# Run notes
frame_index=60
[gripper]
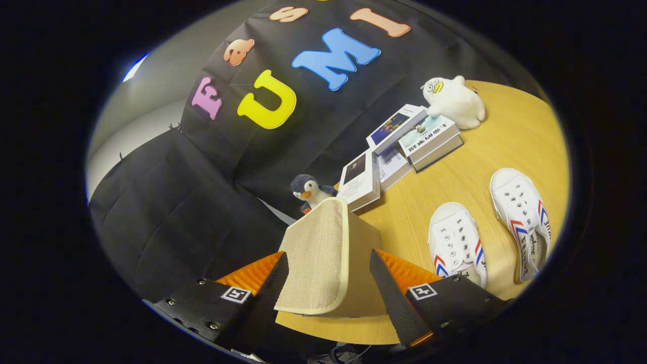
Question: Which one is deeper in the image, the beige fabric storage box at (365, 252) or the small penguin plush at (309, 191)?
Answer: small penguin plush

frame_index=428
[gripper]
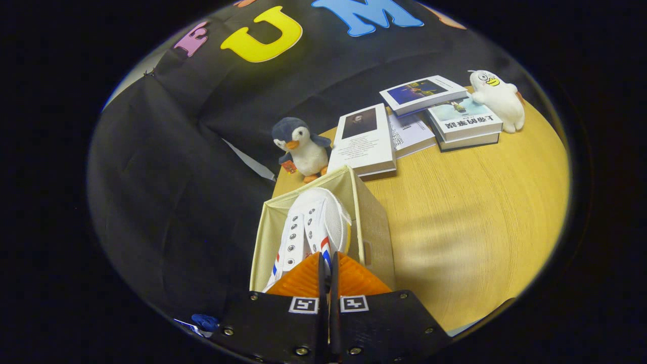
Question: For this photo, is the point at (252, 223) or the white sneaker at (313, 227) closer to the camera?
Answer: white sneaker at (313, 227)

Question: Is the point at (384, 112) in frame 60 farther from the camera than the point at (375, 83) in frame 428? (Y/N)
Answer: Y

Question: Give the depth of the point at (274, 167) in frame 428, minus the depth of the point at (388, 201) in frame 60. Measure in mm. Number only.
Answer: 631

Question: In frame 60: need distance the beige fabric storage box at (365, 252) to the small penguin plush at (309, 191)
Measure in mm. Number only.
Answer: 364

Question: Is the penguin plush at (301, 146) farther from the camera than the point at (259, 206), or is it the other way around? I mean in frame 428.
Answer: point at (259, 206)

